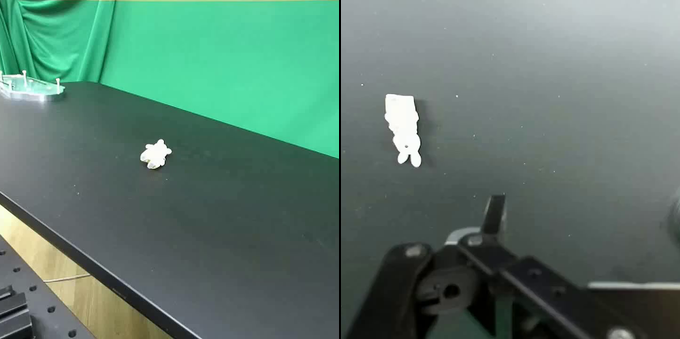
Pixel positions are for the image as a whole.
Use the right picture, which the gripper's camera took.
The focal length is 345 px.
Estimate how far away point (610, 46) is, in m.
0.492
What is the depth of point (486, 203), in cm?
53.8
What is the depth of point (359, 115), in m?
0.464
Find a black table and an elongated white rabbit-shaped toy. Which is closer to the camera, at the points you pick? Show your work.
Black table: at (563, 117), depth ≈ 51.4 cm
Elongated white rabbit-shaped toy: at (403, 127), depth ≈ 45.4 cm
Compare the depths: 45.4 < 51.4
Closer to the camera: elongated white rabbit-shaped toy
